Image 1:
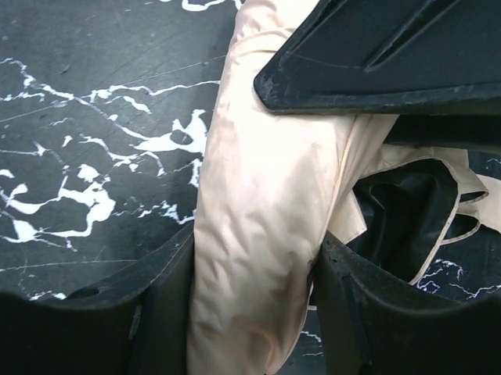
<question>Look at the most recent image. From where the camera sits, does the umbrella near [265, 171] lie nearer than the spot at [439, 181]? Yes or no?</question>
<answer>yes</answer>
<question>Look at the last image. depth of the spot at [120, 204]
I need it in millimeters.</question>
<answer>147 millimeters</answer>
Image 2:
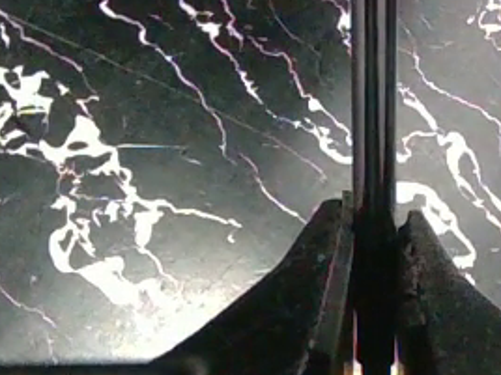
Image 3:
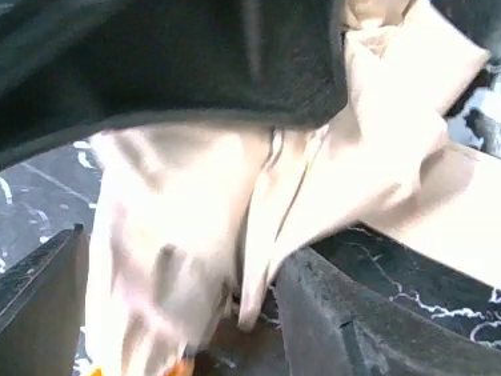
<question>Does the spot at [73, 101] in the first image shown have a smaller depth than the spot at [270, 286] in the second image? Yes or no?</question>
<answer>no</answer>
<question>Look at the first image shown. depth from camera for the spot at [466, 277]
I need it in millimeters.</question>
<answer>188 millimeters</answer>
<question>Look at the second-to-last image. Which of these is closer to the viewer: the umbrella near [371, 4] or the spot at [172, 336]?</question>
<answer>the umbrella near [371, 4]</answer>
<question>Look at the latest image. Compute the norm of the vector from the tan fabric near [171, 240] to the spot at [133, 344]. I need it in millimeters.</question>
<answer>33 millimeters</answer>
